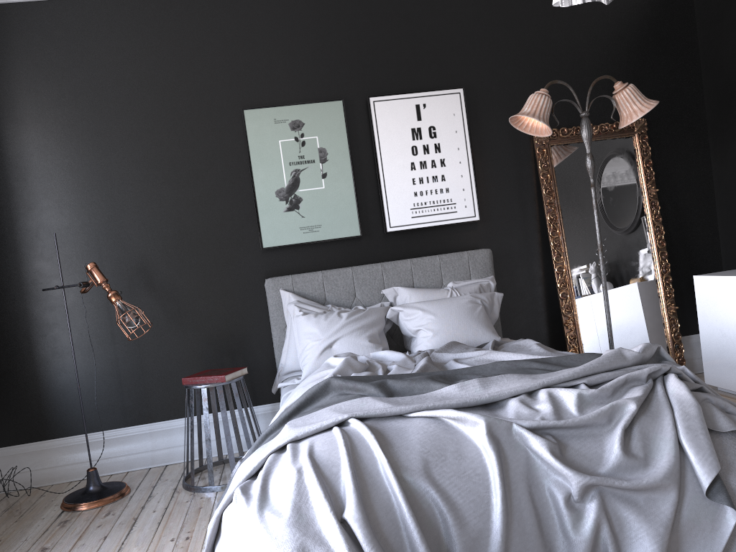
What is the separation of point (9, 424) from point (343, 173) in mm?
3101

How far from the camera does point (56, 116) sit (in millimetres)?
4679

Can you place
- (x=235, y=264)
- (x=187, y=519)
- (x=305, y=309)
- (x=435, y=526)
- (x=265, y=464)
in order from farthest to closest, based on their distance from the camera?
(x=235, y=264) → (x=305, y=309) → (x=187, y=519) → (x=265, y=464) → (x=435, y=526)

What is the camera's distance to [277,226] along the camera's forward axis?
16.0ft

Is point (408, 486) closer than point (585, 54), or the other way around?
point (408, 486)

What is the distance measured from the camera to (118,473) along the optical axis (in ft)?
15.7

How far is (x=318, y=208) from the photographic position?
16.1ft

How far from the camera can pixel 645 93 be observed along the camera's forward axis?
17.5ft

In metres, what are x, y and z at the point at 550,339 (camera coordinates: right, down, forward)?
(1.51, 0.42, 5.27)

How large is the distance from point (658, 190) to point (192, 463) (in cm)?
418

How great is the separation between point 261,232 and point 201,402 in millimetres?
1385

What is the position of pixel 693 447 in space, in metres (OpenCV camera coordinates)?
(1.21, 0.59, 2.37)

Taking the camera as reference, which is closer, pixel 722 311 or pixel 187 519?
pixel 187 519

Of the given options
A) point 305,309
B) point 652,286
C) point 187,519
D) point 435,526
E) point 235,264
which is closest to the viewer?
point 435,526

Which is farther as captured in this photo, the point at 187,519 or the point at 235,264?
the point at 235,264

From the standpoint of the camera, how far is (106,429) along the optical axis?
15.7 ft

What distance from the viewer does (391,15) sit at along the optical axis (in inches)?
197

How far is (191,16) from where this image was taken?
15.7 ft

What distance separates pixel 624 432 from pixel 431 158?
3.10 meters

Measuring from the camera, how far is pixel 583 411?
2.56 metres

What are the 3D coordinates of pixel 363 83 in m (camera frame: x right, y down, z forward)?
(-0.04, -1.61, 4.99)

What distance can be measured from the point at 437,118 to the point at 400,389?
2.82 meters

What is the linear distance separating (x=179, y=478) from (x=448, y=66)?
372 centimetres
